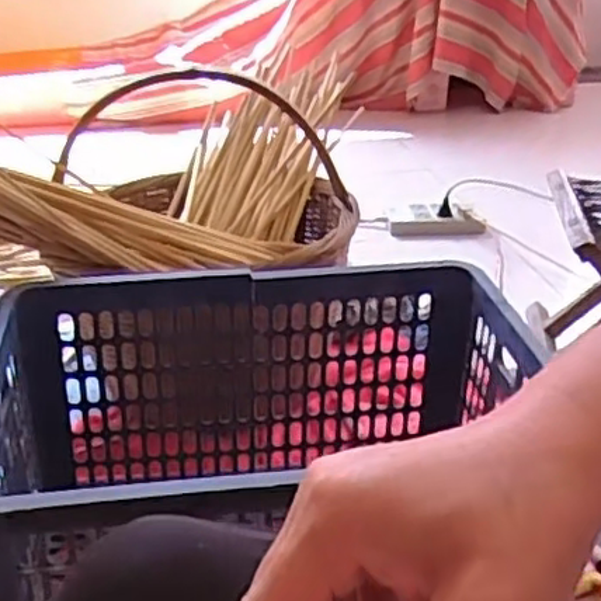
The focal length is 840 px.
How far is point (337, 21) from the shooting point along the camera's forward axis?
2222 millimetres

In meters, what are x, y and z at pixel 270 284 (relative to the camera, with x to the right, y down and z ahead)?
(-0.031, -0.017, 0.867)

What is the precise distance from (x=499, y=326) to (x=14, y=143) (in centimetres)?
168.4

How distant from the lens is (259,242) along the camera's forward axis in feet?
3.655

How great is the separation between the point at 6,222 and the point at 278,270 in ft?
0.976

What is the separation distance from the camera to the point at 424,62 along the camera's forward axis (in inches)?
88.86

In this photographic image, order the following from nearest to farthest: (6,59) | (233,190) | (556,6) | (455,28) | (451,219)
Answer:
(233,190) < (451,219) < (6,59) < (455,28) < (556,6)

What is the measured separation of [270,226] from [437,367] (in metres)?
0.316

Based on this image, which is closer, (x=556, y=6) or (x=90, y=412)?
(x=90, y=412)

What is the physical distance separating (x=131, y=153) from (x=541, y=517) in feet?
6.788

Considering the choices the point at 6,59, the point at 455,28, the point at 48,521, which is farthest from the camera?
the point at 455,28

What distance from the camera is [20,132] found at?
2.114m

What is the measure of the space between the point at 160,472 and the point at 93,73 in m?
1.351

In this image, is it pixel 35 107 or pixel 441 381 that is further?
pixel 35 107

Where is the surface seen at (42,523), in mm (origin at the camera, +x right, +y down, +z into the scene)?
(-173, 149, 571)

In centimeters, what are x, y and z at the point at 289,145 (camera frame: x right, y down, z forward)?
(-1.6, -23.1, 123.5)

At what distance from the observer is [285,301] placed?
882 mm

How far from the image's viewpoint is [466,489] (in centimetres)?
23.8

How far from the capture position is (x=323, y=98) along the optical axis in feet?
4.122

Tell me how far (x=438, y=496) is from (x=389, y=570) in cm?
2.4

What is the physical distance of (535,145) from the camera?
2.170 meters

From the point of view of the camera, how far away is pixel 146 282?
0.855 metres
